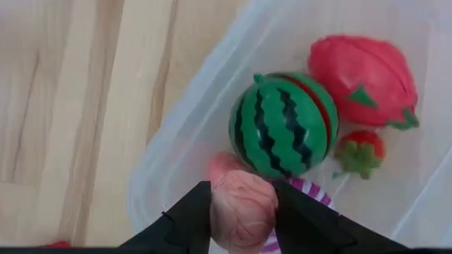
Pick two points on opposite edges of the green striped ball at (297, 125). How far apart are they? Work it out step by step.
Real span ~ 5.9 cm
Endpoints: (229, 125), (338, 125)
Apparent span = 338 - 229 = 109 px
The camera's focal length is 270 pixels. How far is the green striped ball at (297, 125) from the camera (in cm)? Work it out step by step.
Depth = focal length * real span / apparent span = 270 * 5.9 / 109 = 14.6 cm
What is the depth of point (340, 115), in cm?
16.6
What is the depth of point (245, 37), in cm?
20.7
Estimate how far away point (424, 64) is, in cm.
18.8
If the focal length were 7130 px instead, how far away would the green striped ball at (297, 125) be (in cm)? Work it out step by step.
Depth = focal length * real span / apparent span = 7130 * 5.9 / 109 = 385.9 cm
